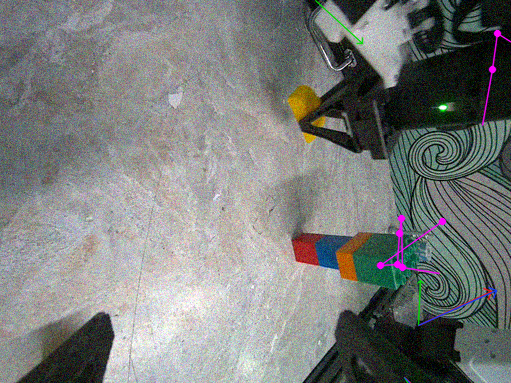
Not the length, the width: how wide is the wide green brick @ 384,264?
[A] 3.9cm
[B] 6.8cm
B
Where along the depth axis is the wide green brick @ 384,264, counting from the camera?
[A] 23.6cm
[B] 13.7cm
A
